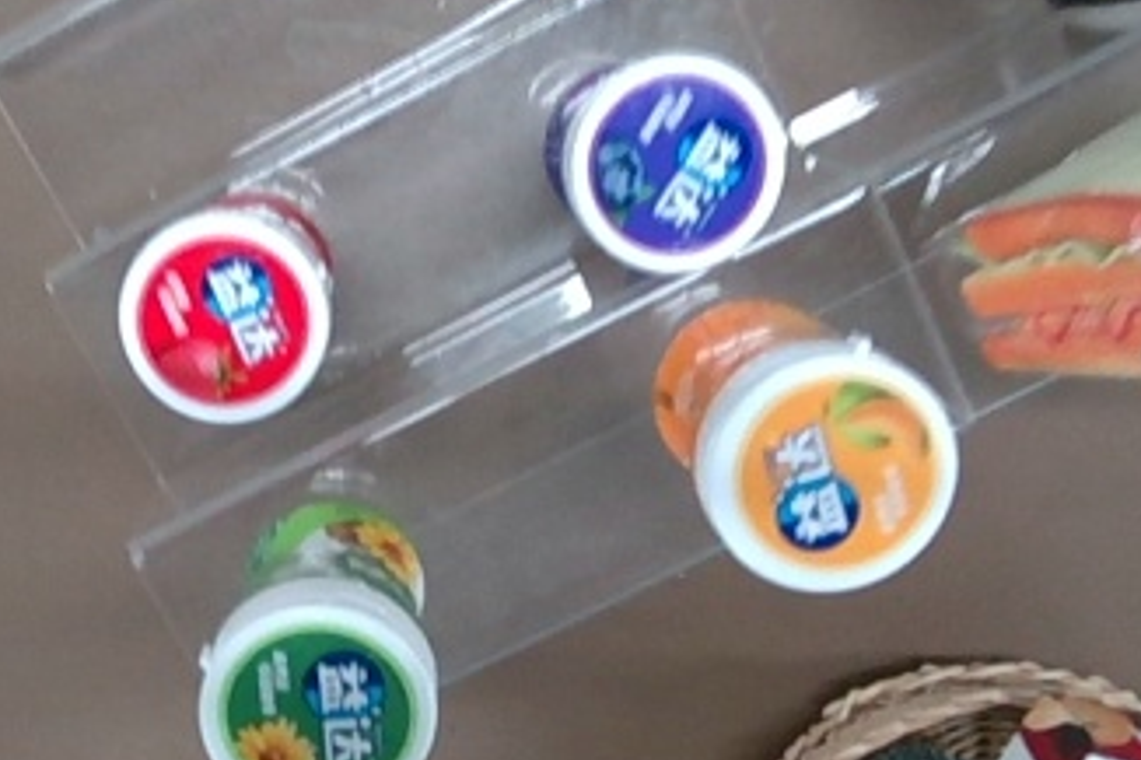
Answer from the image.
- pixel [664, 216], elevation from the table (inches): 6.6
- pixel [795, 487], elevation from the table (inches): 9.1
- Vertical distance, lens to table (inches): 20.3
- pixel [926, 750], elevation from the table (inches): 2.4
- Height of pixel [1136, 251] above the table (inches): 8.0
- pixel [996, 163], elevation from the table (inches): 4.9
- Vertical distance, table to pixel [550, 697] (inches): 0.0
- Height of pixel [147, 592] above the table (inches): 0.0
